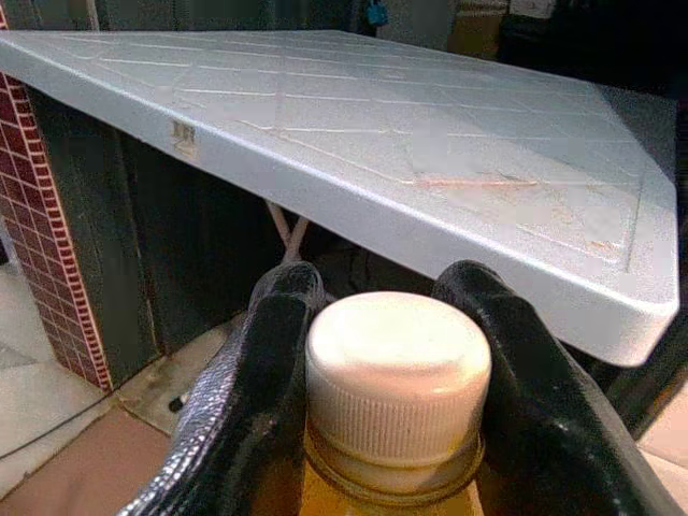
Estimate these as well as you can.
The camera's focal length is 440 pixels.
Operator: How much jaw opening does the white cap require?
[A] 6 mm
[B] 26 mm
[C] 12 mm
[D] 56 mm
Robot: [B]
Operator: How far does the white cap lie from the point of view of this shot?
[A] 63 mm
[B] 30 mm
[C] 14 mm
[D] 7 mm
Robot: [A]
